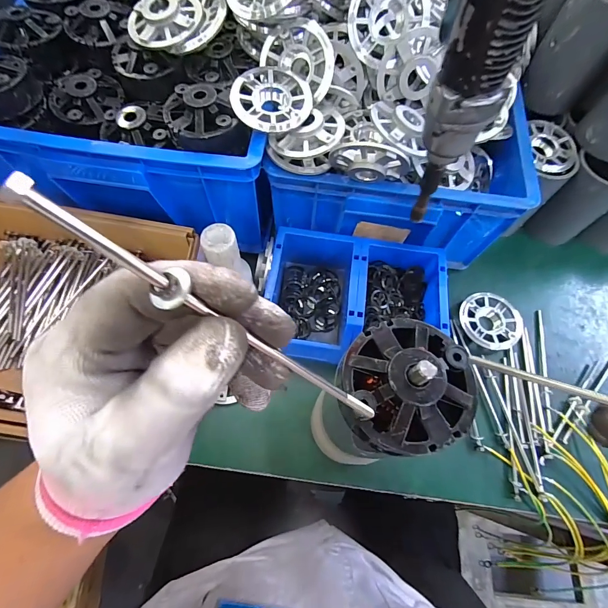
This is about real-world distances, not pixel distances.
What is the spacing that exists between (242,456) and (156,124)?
377 mm

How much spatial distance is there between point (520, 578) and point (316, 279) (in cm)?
109.9

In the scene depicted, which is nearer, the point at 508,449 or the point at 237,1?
the point at 237,1

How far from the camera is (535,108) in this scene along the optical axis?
0.467m

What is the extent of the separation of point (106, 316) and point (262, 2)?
0.354m

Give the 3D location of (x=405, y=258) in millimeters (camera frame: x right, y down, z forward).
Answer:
(131, -59, 439)

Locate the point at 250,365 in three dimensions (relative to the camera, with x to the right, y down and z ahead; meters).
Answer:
(-0.021, 0.024, 0.134)

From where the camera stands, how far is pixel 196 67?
1.233ft

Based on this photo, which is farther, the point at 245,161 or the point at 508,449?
the point at 508,449

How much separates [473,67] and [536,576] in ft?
4.209

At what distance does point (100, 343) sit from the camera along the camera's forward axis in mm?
109

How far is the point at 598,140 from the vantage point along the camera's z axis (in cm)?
42.9

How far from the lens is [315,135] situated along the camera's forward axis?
34.2 cm

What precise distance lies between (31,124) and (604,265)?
2.544ft

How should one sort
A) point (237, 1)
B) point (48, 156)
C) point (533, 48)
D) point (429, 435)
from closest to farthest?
point (429, 435)
point (237, 1)
point (48, 156)
point (533, 48)

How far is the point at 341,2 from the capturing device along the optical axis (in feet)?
1.160

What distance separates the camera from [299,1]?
34.4 cm

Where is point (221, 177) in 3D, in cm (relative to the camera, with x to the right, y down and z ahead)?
(-8.8, -13.5, 36.2)

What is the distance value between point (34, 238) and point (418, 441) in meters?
0.529

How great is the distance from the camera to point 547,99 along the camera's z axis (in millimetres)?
455

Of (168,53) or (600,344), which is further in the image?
(600,344)

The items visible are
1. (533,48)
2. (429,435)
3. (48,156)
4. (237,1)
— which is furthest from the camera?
(533,48)

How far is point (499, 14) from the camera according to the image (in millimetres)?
160
